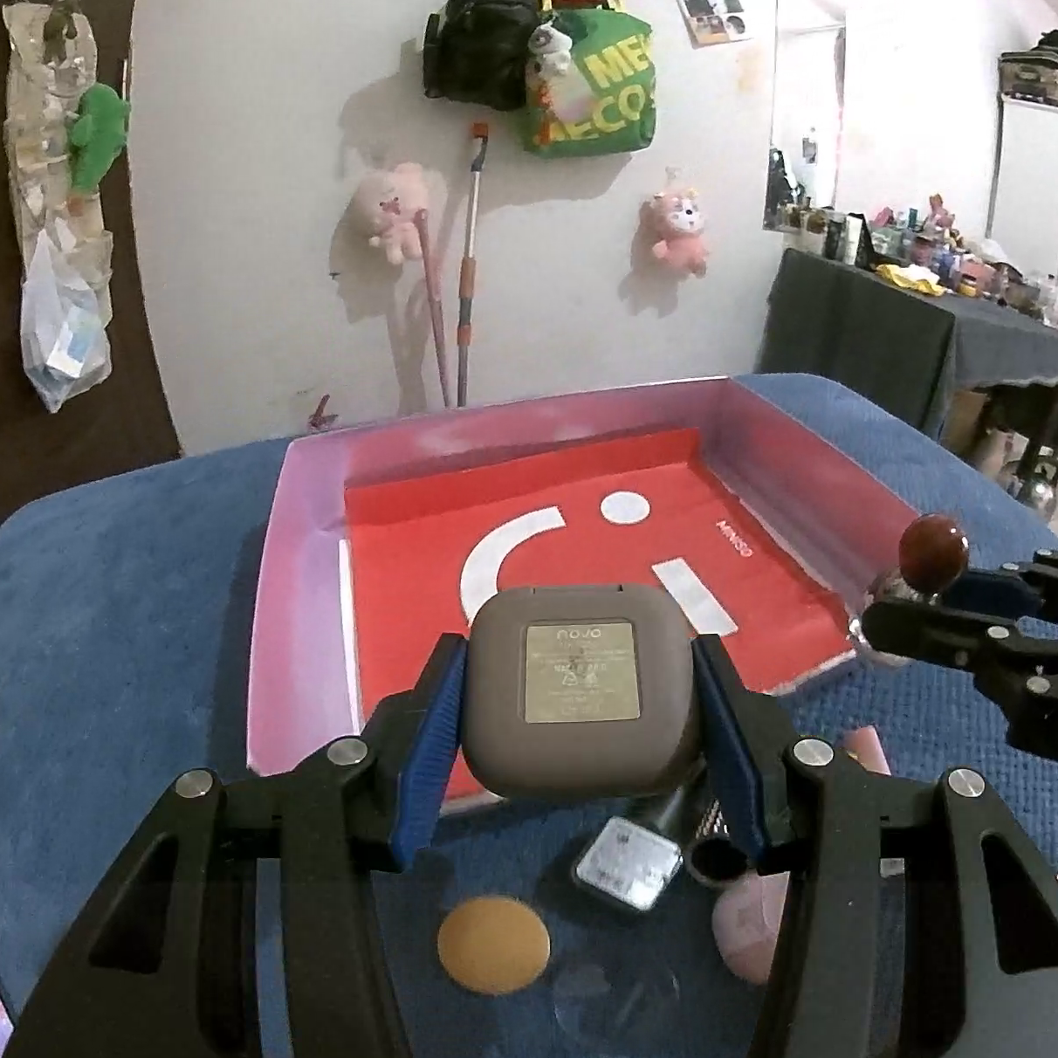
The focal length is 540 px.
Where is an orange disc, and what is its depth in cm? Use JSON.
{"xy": [493, 944], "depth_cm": 13.2}
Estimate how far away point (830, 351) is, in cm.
137.8
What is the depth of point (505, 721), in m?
0.10
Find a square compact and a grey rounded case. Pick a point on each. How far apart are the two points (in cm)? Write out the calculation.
Square compact: pixel (626, 866), depth ≈ 15.7 cm
Grey rounded case: pixel (579, 694), depth ≈ 9.9 cm
Difference in the image plane ≈ 8.9 cm
Depth difference = 15.7 − 9.9 = 5.8 cm
Straight-line distance = √(difference in the image plane² + depth difference²) = √(8.9² + 5.8²) = 10.6 cm
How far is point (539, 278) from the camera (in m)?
1.32
